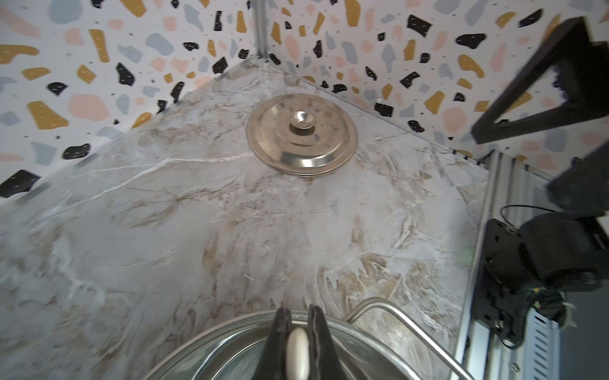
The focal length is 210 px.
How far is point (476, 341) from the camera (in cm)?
32.1
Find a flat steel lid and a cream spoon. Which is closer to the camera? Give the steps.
Flat steel lid: pixel (301, 138), depth ≈ 47.6 cm
Cream spoon: pixel (297, 345), depth ≈ 7.7 cm
Comparison: 7.7 < 47.6
Closer to the camera: cream spoon
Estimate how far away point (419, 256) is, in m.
0.379
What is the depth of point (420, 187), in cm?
45.4
